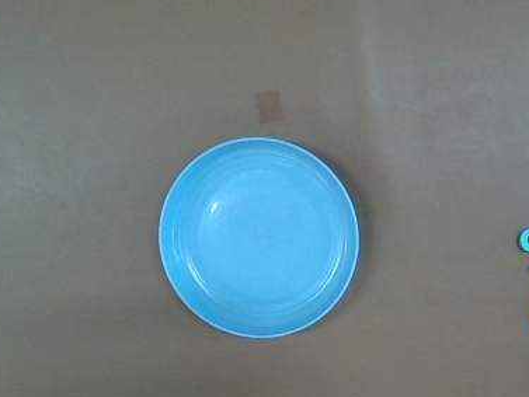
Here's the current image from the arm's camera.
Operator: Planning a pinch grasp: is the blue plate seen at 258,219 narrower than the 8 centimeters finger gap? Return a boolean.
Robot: false
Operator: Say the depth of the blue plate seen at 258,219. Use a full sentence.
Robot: The camera is separated from the blue plate seen at 258,219 by 55.1 centimeters.
